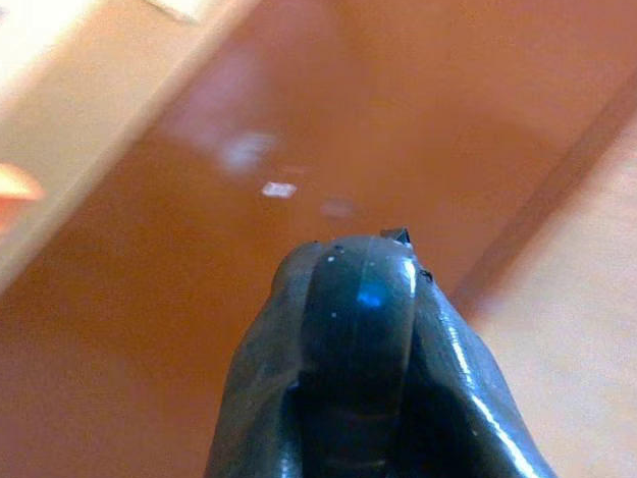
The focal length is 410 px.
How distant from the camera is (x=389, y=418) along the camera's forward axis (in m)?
0.059

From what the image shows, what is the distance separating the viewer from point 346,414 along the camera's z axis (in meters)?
0.059

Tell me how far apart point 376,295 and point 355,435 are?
2.1 centimetres

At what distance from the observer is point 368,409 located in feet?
0.192

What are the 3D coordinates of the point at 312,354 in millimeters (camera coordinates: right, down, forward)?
(-1, 16, 59)

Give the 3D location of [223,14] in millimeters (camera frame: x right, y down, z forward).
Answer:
(-207, -490, 896)

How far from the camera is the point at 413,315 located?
6.1cm

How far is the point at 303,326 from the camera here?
6.2cm

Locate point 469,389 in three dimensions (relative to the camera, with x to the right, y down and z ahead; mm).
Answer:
(21, 21, 58)

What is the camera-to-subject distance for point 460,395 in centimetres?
5.7

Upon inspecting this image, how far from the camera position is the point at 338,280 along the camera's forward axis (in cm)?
6.0

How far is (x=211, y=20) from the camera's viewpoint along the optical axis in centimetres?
90.0

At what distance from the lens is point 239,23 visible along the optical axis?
88.7 cm
